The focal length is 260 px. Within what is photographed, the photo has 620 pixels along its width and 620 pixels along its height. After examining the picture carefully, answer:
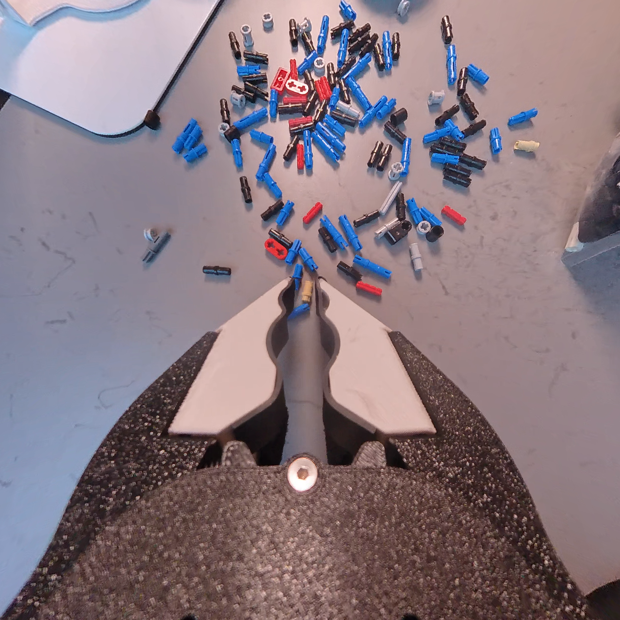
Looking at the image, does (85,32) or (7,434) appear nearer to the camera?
(7,434)

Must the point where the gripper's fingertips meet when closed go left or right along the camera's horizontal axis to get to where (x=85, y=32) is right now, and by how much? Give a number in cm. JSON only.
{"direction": "left", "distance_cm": 15.3}

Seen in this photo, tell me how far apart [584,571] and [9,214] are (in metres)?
0.39

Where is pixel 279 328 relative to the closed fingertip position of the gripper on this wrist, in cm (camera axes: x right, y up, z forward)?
(-1.2, -2.2, -5.1)

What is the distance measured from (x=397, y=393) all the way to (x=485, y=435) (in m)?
0.02

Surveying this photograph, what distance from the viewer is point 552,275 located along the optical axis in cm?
15.6

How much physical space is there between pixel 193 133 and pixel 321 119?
8.3cm

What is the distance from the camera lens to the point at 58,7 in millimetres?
175

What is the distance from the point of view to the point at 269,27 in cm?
18.0

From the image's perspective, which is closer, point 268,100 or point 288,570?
point 288,570

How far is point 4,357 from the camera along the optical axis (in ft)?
0.51

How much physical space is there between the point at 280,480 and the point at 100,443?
15.8cm

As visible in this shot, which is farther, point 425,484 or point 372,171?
point 372,171

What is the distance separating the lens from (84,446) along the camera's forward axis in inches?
5.91

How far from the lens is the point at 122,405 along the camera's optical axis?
15.3 cm

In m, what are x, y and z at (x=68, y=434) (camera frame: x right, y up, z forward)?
(-0.140, -0.072, 0.151)

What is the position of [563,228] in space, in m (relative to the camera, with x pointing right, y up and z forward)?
(0.155, 0.050, 0.159)

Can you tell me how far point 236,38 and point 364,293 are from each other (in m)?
0.19

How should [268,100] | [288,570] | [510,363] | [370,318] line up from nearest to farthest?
[288,570], [370,318], [510,363], [268,100]

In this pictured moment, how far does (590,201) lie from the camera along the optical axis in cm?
14.2

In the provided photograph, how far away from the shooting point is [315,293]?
0.521ft

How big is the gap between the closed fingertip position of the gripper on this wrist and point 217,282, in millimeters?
58

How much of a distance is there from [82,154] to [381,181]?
197 mm

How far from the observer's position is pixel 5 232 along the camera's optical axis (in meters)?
0.17

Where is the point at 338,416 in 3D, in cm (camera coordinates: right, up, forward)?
(0.8, -2.9, 7.1)

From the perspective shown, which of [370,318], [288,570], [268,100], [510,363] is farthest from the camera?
[268,100]

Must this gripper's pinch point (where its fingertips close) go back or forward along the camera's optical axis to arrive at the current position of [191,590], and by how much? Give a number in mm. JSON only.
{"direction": "back", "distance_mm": 114}
